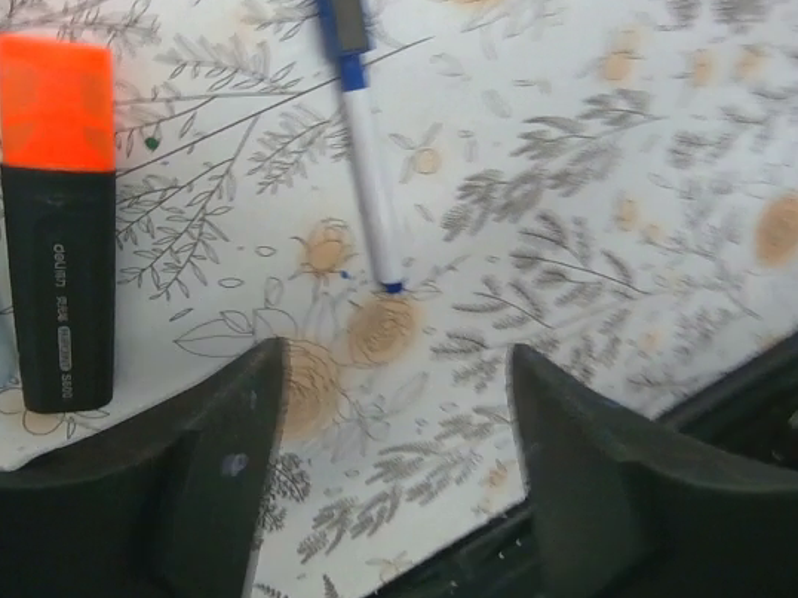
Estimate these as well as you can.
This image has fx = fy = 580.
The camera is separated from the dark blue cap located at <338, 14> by 17 cm.
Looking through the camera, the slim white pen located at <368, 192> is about 20 cm away.
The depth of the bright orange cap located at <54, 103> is 15 cm.
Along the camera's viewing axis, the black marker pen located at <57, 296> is 16 cm out.
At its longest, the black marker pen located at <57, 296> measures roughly 10 cm.
